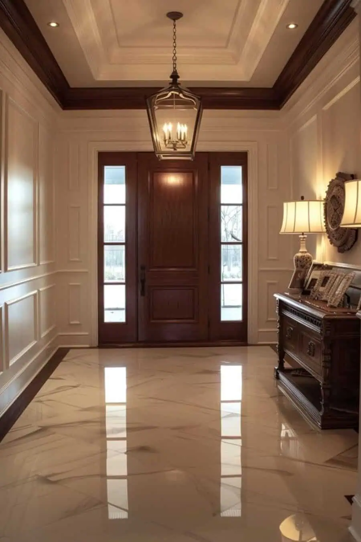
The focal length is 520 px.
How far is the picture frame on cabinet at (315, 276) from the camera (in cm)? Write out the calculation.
Edges: (329, 265), (302, 293)
True size ~ 34.1 cm
Apparent size = sqrt((329 - 302)**2 + (293 - 265)**2) = 39 px
Depth = focal length * true size / apparent size = 520 * 34.1 / 39 = 454.7 cm
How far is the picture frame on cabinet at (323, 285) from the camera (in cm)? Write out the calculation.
Edges: (330, 270), (316, 299)
True size ~ 25.8 cm
Apparent size = sqrt((330 - 316)**2 + (299 - 270)**2) = 32 px
Depth = focal length * true size / apparent size = 520 * 25.8 / 32 = 419.2 cm
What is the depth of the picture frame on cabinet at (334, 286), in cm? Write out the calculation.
Edges: (339, 271), (325, 301)
True size ~ 24.5 cm
Apparent size = sqrt((339 - 325)**2 + (301 - 271)**2) = 33 px
Depth = focal length * true size / apparent size = 520 * 24.5 / 33 = 386.1 cm
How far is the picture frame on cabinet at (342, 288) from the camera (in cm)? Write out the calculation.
Edges: (348, 273), (331, 307)
True size ~ 26.2 cm
Apparent size = sqrt((348 - 331)**2 + (307 - 273)**2) = 38 px
Depth = focal length * true size / apparent size = 520 * 26.2 / 38 = 358.5 cm
